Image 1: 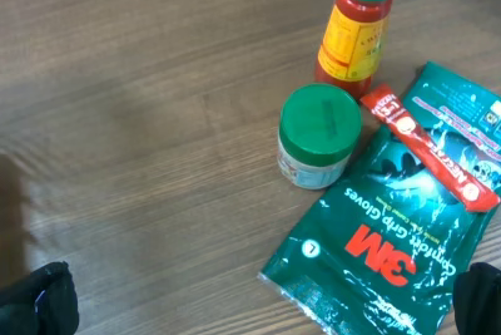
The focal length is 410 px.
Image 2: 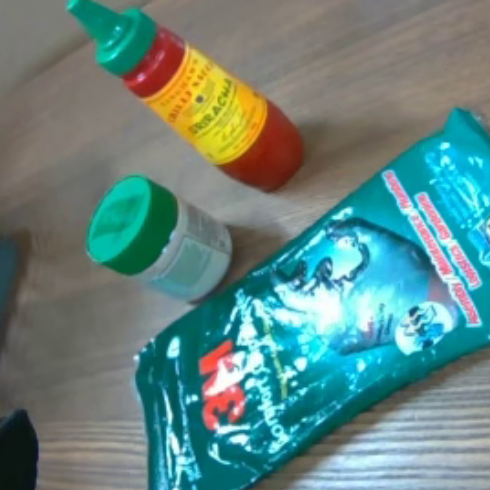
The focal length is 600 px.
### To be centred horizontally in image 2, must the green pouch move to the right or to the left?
left

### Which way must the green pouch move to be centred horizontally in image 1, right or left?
left

